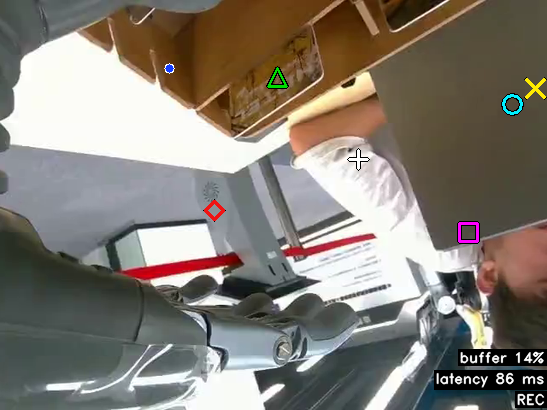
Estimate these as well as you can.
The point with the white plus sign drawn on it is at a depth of 58.7 cm.
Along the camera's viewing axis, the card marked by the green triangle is 18.2 cm out.
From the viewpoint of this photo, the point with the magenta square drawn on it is 28.9 cm away.
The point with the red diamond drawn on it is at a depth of 161.3 cm.
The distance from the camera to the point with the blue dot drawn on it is 20.8 cm.
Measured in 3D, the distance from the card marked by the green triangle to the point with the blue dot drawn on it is 6.8 cm.
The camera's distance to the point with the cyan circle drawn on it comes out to 30.3 cm.
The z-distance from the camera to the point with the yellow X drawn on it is 29.7 cm.
